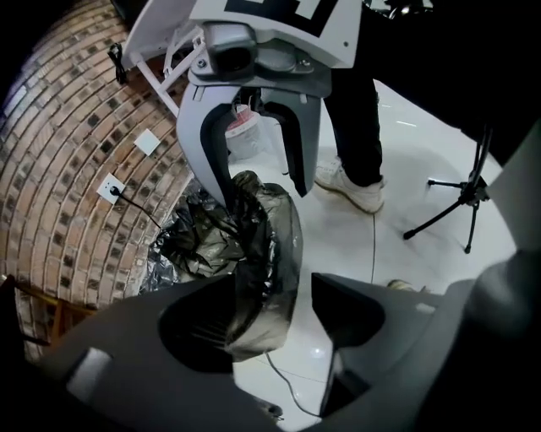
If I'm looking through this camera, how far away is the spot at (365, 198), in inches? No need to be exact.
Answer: 12 in
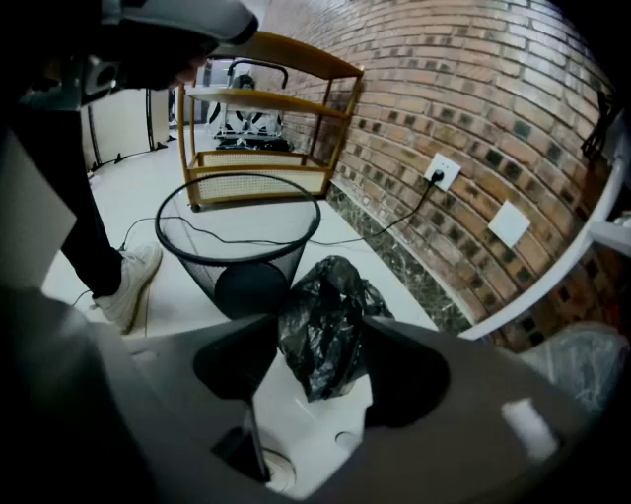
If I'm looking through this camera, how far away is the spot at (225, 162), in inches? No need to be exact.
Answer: 26 in
